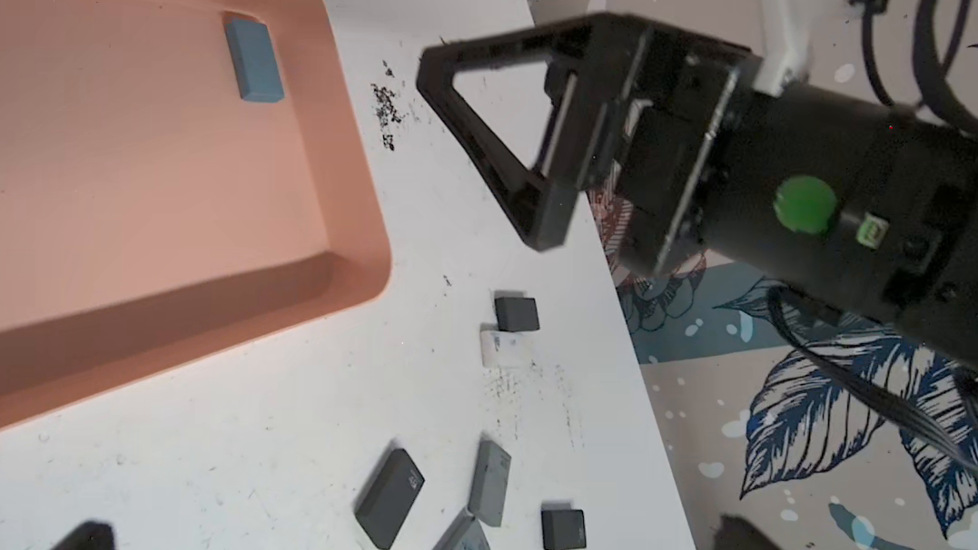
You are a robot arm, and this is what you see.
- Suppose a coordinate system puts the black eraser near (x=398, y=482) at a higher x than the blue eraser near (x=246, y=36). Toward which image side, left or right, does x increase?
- Right
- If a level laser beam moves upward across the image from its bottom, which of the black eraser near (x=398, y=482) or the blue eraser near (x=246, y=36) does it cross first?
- The black eraser
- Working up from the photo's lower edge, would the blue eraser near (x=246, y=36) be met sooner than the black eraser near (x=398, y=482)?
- No
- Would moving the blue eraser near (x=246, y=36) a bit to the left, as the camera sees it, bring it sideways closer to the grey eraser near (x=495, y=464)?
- No
